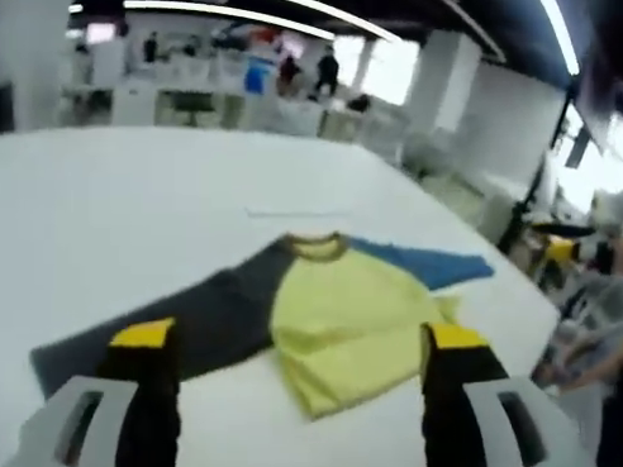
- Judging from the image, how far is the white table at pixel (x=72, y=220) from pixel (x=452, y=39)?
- About 480.1 cm.
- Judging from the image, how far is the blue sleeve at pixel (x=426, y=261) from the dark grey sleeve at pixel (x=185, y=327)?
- About 50.3 cm.
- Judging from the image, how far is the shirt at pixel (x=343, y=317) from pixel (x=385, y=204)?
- About 48.6 cm.
